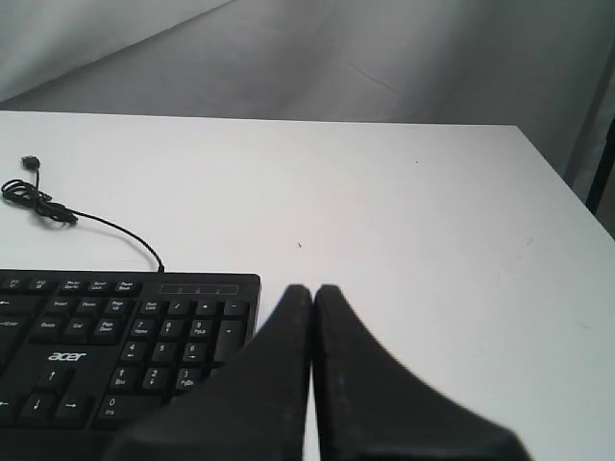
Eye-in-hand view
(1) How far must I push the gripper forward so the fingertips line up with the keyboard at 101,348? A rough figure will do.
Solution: Roughly 17cm
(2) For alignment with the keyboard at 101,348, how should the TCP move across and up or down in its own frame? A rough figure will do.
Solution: Left by 14cm and down by 12cm
